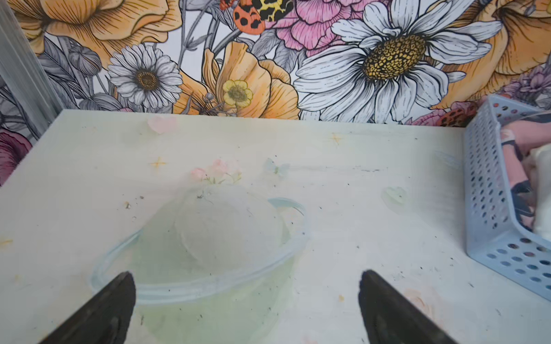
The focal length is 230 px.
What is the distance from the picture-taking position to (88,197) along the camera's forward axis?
0.966 ft

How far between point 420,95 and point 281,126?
0.956 feet

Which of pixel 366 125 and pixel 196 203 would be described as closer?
pixel 196 203

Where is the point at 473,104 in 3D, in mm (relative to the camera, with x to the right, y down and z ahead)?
(417, -138, 541)

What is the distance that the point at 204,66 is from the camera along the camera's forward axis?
38.7cm

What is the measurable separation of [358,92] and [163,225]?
41.6 centimetres

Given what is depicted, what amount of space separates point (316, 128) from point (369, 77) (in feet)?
0.424

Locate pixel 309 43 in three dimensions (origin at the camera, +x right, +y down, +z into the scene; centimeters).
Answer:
(5.4, -20.4, 38.7)

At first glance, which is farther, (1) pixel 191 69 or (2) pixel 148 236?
(1) pixel 191 69

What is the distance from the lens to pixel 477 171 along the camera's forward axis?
0.416 metres

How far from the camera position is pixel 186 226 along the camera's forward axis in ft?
0.976

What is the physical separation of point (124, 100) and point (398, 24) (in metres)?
0.500

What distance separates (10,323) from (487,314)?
508mm

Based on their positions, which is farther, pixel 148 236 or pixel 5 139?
pixel 5 139

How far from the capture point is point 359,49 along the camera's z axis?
408mm

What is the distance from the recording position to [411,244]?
34.8 centimetres

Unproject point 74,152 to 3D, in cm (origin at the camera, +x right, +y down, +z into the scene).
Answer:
(-32.2, -2.9, 33.3)

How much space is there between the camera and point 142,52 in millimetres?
352

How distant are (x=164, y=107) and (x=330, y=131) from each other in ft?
1.097

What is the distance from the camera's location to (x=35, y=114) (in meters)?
0.361

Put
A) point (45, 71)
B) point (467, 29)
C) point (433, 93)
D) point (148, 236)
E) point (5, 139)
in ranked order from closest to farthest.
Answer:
point (148, 236)
point (5, 139)
point (45, 71)
point (467, 29)
point (433, 93)

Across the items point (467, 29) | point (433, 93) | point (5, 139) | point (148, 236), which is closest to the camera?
point (148, 236)

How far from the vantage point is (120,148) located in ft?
1.163
